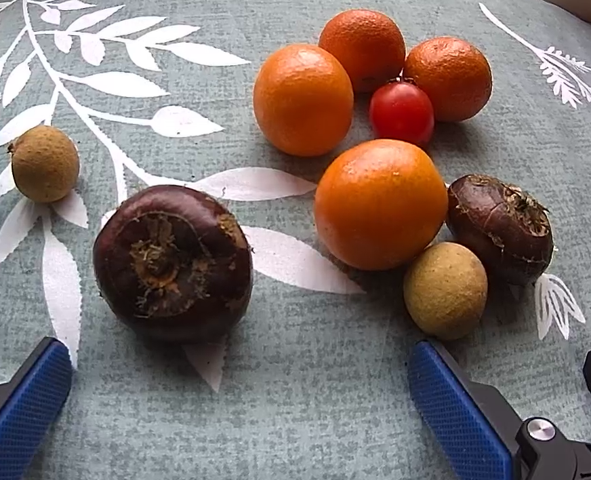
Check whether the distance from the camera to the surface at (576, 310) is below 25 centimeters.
yep
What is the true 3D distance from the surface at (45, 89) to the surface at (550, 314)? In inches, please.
My estimate is 9.3 inches.
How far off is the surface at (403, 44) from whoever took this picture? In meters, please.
Maybe 0.163 meters.
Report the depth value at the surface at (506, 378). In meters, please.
The surface at (506, 378) sits about 0.114 meters away.
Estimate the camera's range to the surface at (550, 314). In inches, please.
The depth is 5.0 inches.
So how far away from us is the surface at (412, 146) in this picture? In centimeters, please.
Close to 12.0 centimeters.
